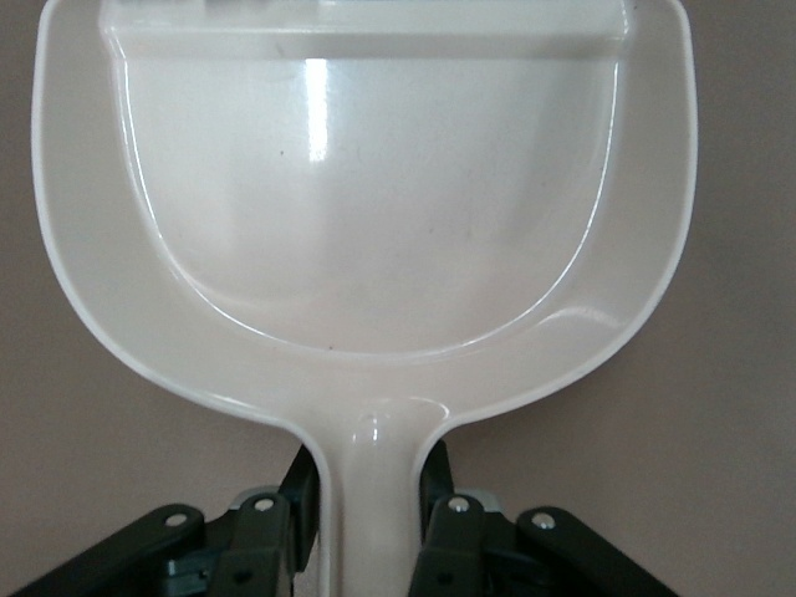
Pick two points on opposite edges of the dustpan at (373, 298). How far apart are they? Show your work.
Physical span ≈ 18.5 cm
Edge pixels: (70, 298), (659, 298)
Apparent span = 659 - 70 = 589 px
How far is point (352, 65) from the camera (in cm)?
20.0
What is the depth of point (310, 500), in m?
0.135
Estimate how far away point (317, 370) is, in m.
0.185
